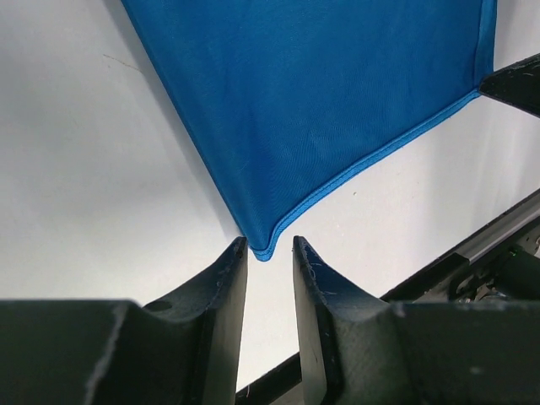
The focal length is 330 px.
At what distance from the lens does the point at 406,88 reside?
22.3 centimetres

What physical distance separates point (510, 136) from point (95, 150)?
37.1 cm

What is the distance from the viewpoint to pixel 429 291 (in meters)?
0.37

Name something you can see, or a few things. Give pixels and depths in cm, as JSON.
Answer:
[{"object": "napkin", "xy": [321, 101], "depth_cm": 19.4}]

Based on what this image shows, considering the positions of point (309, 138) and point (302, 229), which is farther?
point (302, 229)

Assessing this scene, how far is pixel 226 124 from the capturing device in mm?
170

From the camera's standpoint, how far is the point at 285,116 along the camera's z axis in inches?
7.31

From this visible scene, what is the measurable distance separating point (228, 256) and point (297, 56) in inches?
4.58

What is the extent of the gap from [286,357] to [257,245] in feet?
0.44

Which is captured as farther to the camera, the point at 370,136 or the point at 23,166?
the point at 370,136

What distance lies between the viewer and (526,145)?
0.35 metres

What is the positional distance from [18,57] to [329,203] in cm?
18.5

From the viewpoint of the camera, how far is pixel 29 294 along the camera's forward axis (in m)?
0.16

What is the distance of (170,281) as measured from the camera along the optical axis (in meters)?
0.19

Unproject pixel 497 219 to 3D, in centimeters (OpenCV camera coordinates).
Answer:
(27.2, 1.8, 39.6)

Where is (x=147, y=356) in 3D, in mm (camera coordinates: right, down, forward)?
(-16, 19, 41)

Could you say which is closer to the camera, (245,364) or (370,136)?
(370,136)

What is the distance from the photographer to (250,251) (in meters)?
0.22
